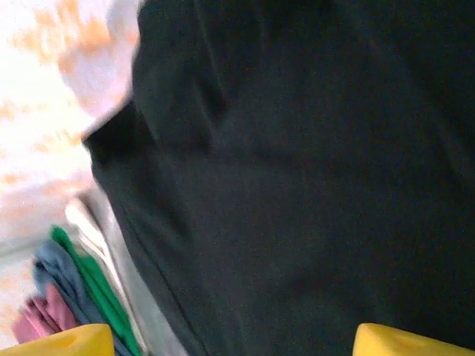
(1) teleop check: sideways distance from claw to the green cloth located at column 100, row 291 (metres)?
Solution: 0.166 to the left
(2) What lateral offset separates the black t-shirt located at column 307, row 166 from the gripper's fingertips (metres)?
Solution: 0.024 to the right
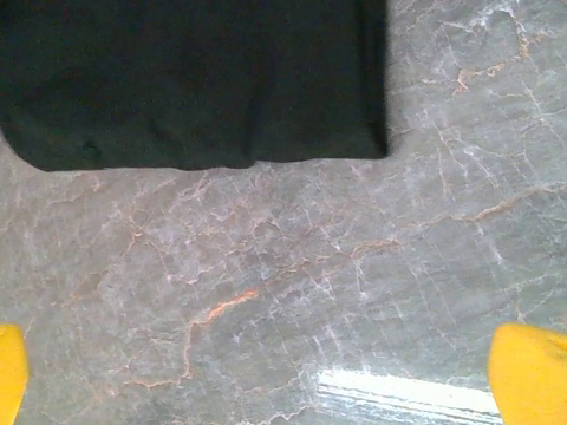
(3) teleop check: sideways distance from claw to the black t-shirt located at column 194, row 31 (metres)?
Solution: 0.038 to the left
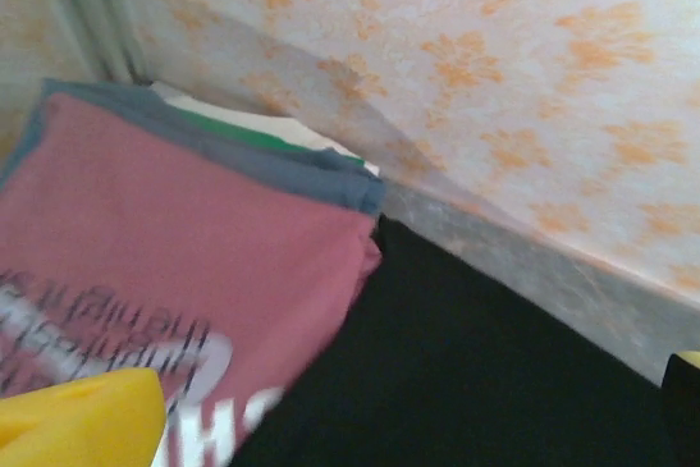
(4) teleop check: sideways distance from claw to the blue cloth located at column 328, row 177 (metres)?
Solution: 0.059 to the left
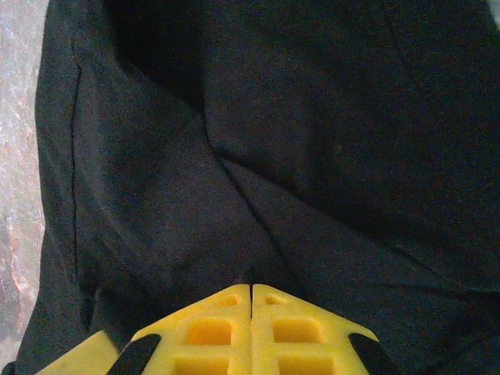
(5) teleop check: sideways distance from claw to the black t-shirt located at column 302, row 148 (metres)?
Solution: 0.018 to the right
